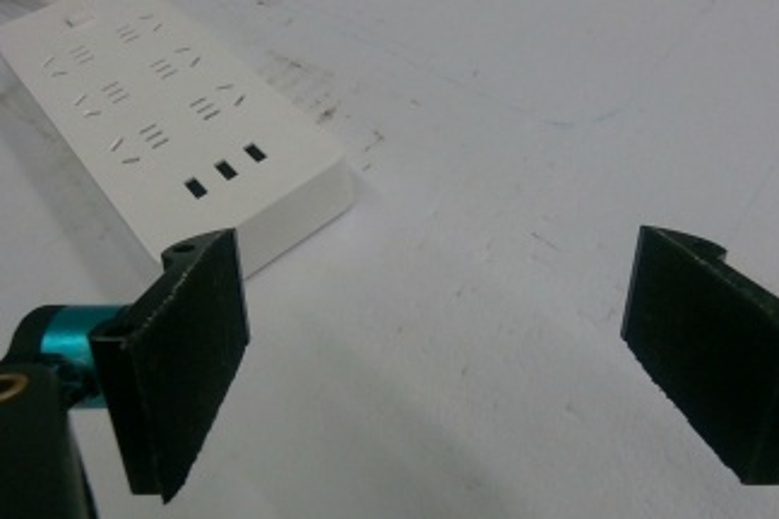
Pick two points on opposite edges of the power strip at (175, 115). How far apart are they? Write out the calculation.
Actual span ≈ 8.5 cm
Edges: (95, 176), (243, 65)
Span in the image = √((243 − 95)² + (176 − 65)²) = 185 px
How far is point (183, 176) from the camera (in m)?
0.210
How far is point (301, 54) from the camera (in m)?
0.301
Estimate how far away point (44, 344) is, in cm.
7.9
